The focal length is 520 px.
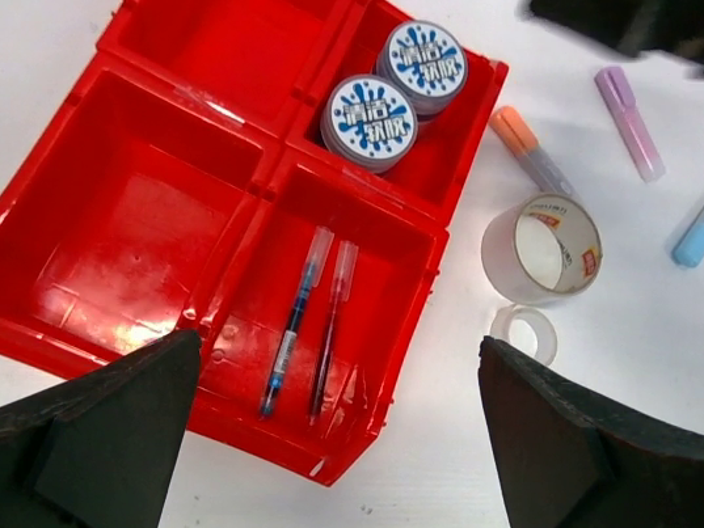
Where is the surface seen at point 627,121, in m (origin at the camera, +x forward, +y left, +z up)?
(0.493, -0.263, 0.137)

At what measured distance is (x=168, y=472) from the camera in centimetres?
12.5

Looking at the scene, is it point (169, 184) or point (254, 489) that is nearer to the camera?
point (254, 489)

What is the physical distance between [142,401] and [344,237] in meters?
0.284

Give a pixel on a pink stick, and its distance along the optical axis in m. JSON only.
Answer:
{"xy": [628, 122], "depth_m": 0.493}

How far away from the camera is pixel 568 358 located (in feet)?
1.410

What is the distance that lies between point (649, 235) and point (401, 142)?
288 millimetres

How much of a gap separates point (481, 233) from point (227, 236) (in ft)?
0.741

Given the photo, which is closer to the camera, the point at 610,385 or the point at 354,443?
the point at 354,443

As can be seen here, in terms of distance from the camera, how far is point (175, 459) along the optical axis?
0.430 feet

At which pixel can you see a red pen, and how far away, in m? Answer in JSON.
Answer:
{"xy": [332, 324], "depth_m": 0.376}

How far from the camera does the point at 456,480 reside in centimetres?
38.2

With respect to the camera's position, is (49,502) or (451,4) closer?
(49,502)

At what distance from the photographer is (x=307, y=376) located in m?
0.367

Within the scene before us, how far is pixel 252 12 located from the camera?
1.368ft

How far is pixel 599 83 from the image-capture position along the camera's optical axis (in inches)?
19.74

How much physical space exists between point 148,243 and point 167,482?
25.9 cm

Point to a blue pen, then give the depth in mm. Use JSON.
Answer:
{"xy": [294, 320], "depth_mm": 366}

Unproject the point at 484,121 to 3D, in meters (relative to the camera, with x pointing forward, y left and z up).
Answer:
(0.364, -0.093, 0.100)

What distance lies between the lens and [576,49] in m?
0.507
